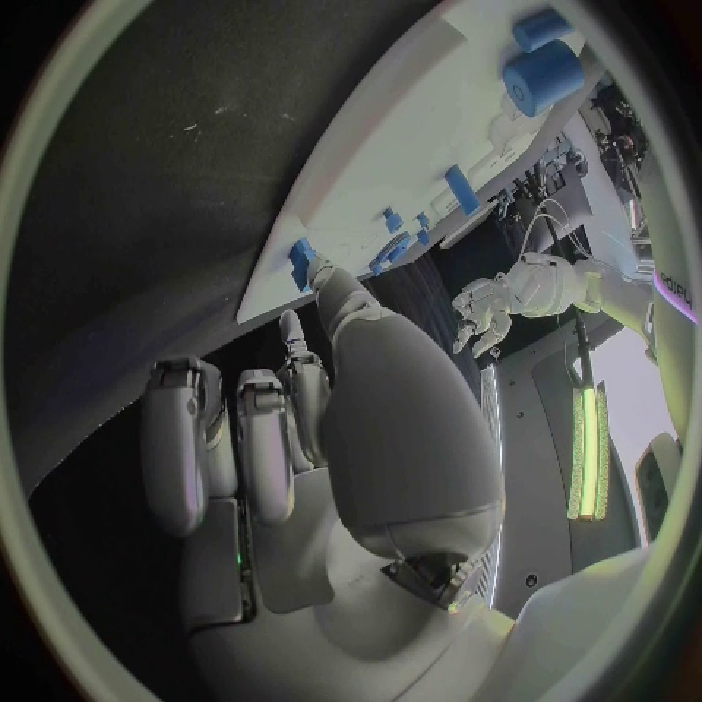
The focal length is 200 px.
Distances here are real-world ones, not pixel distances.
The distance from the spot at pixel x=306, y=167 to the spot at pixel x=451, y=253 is 2531 millimeters.
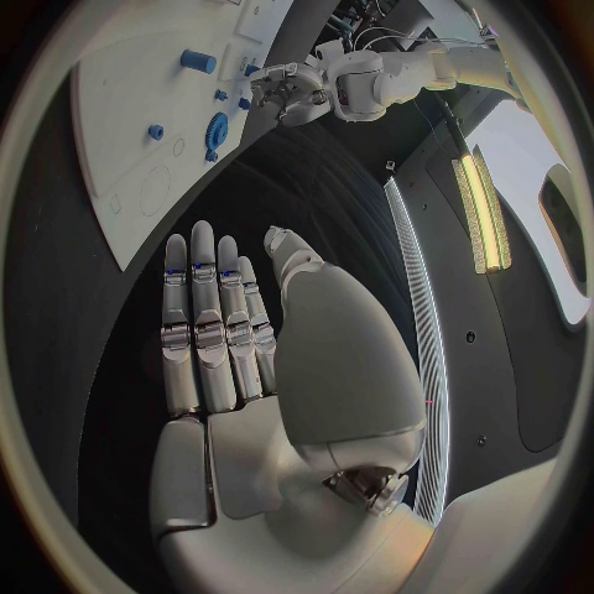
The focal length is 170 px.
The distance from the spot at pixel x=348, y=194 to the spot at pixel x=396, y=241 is 819 millimeters.
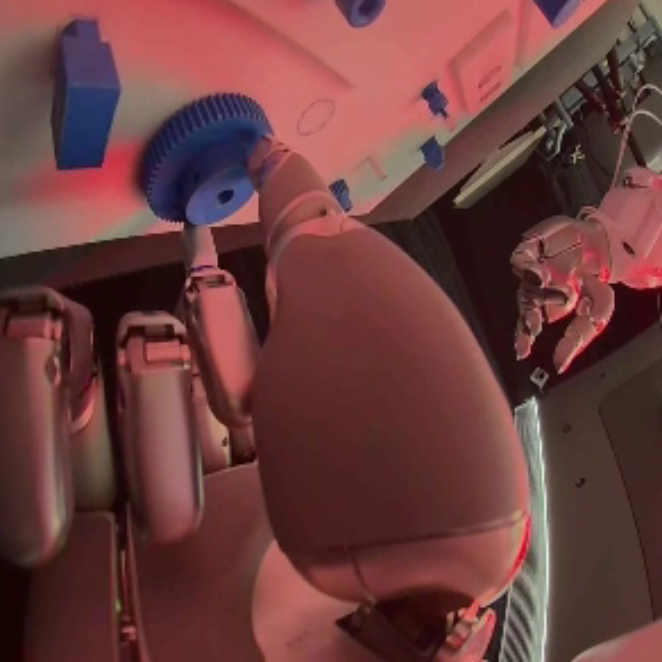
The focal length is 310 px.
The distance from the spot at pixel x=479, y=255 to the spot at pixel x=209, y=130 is 2507 millimeters.
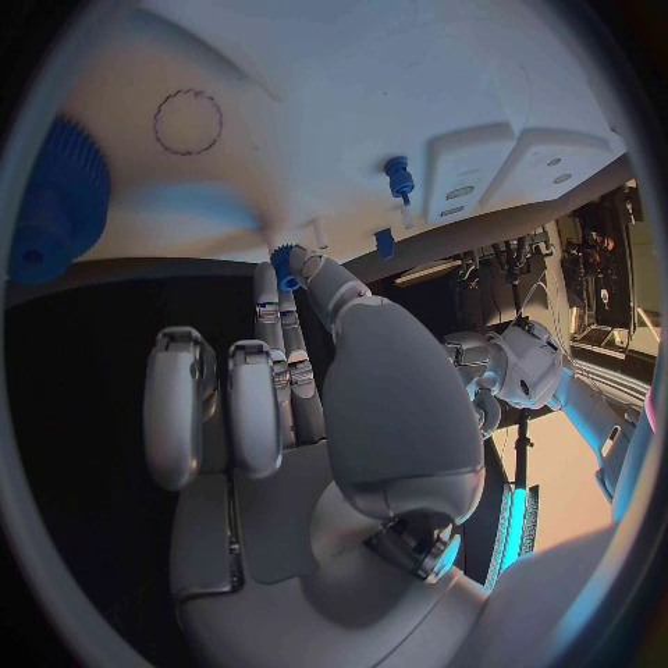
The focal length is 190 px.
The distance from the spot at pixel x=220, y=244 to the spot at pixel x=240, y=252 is 25 millimeters.
